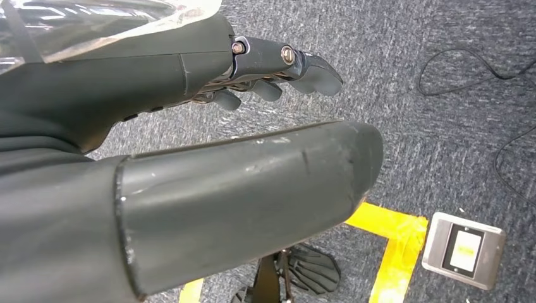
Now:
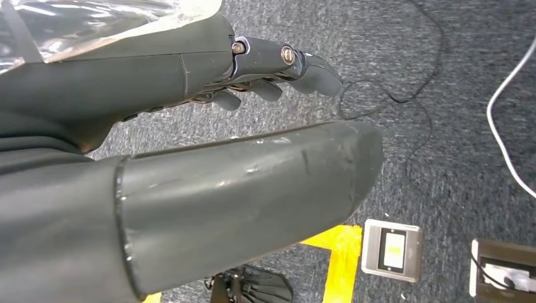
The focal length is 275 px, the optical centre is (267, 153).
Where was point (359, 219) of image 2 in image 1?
[426, 210]
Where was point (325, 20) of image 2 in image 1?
out of view
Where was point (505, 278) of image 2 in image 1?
out of view
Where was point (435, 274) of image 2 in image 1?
[515, 286]
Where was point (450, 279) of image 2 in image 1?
[534, 295]
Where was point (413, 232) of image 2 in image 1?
[493, 234]
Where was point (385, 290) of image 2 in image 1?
[447, 292]
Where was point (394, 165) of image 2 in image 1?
[480, 154]
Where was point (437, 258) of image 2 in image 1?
[521, 268]
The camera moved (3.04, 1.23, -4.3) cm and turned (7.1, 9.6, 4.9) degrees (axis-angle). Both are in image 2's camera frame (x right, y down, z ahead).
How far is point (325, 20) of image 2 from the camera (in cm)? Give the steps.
Same point in image 1: out of view, so can't triangulate
Estimated depth ≈ 75.1 cm
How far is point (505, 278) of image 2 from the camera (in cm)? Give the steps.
Same point in image 1: out of view, so can't triangulate
Estimated depth ≈ 54.0 cm
